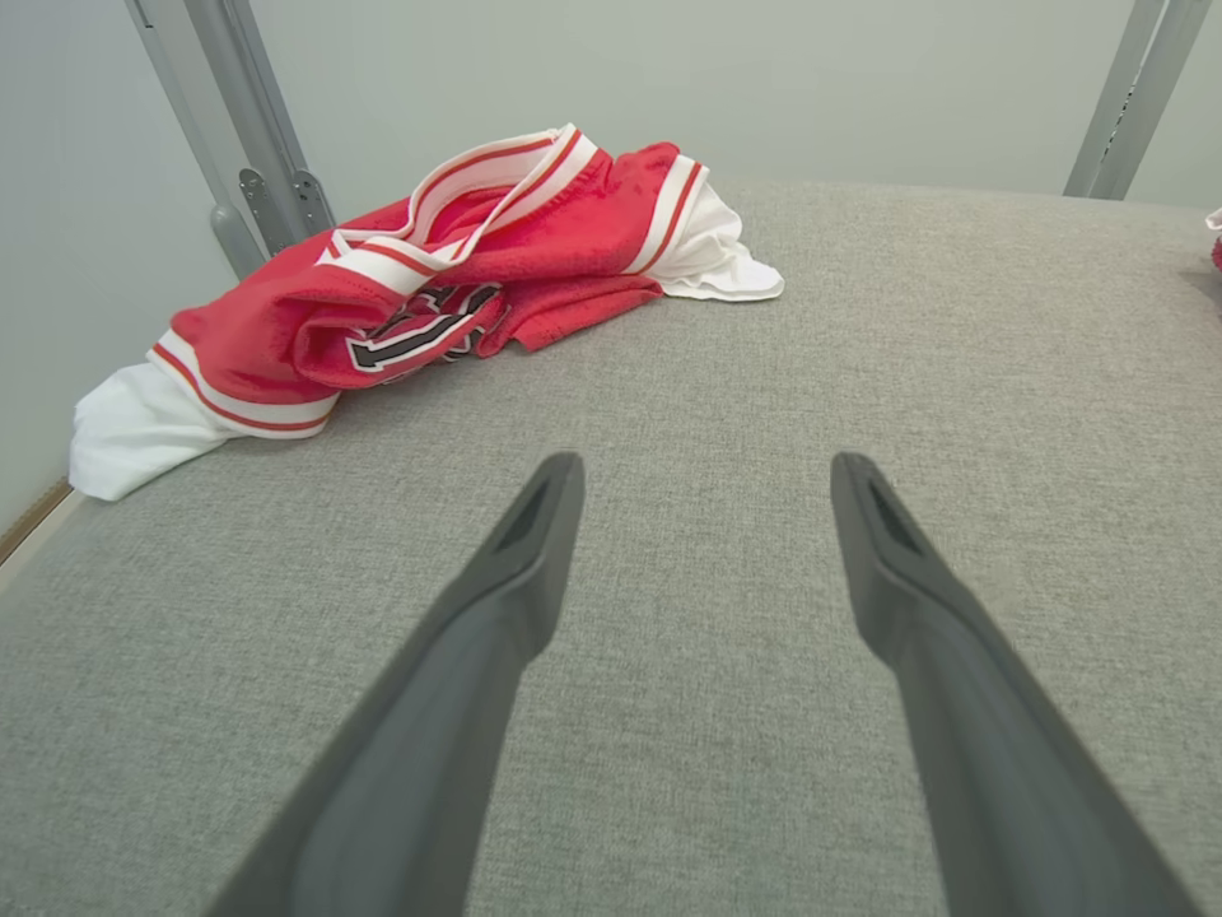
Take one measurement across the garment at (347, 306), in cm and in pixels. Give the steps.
Real size ≈ 29.2 cm
Opposite edges: (106, 381), (715, 194)
Apparent size = √((715 - 106)² + (381 - 194)²) = 637 px
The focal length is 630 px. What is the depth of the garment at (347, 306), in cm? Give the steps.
Distance = focal length · real size / apparent size = 630 · 29.2 / 637 = 28.9 cm
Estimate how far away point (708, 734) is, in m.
0.174
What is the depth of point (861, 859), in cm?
15.7
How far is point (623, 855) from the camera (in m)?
0.158
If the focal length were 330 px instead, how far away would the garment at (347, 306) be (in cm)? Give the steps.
Distance = focal length · real size / apparent size = 330 · 29.2 / 637 = 15.1 cm
